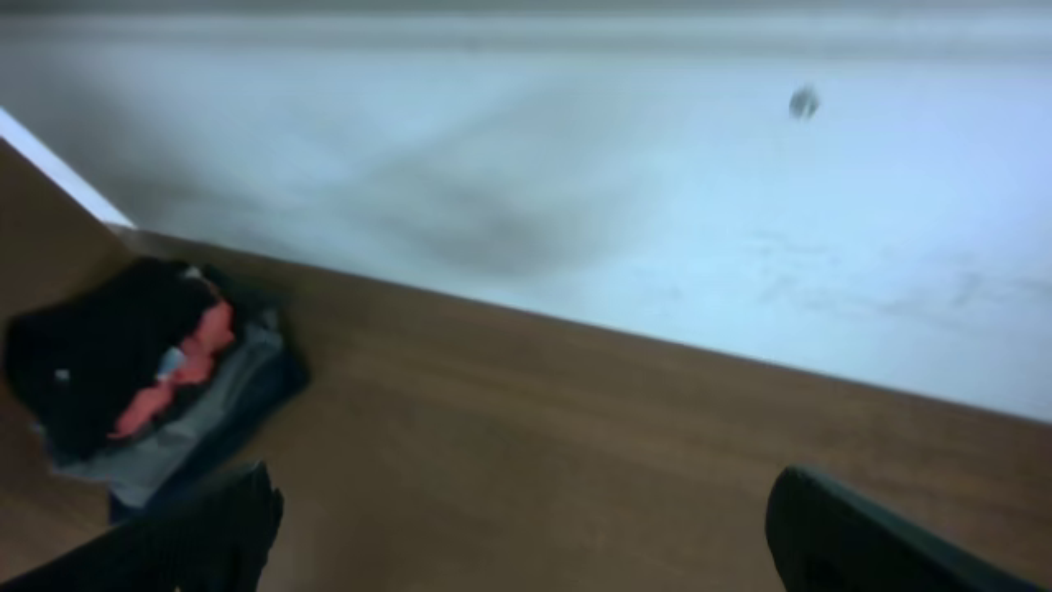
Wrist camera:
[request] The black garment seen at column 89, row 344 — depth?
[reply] I'd say 598 mm.
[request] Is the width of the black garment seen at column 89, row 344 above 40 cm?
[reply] No
